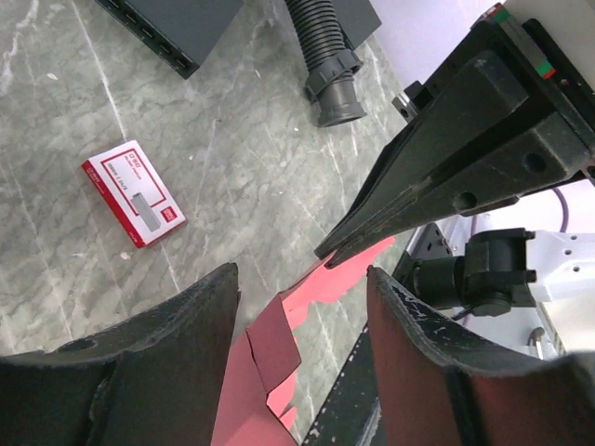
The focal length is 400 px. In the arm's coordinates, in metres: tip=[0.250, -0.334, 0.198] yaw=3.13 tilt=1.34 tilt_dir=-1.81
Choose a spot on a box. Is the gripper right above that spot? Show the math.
Box: pixel (120, 171)
Where the gripper would land: (123, 317)
Gap right in the image ≈ -0.026 m
Gap up in the image ≈ 0.095 m
Image right, in the arm's axes = (cos(yaw), sin(yaw)) = (cos(3.13), sin(3.13)) = (-1.000, 0.012)
Image up, in the arm's axes = (-sin(yaw), cos(yaw)) = (-0.012, -1.000)
Move = gap right × image right + gap up × image up = -0.026 × (-1.000, 0.012) + 0.095 × (-0.012, -1.000) = (0.025, -0.095) m
Target = tip + move = (0.250, -0.334) + (0.025, -0.095) = (0.275, -0.429) m
Distance to move = √(0.025² + (-0.095)²) = 0.098 m
Lined up (within 0.02 m)? 0.098 ≥ 0.02, so no
